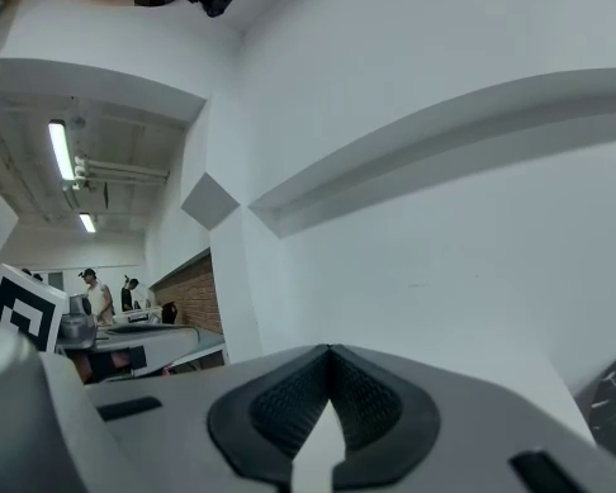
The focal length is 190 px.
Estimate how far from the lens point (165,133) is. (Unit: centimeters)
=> about 176.4 centimeters
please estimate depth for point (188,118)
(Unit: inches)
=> about 34.6 inches
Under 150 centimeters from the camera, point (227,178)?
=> yes
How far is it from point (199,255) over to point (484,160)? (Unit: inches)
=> about 63.2 inches
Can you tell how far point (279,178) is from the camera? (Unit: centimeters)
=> about 64.5 centimeters
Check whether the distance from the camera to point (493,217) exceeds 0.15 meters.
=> yes
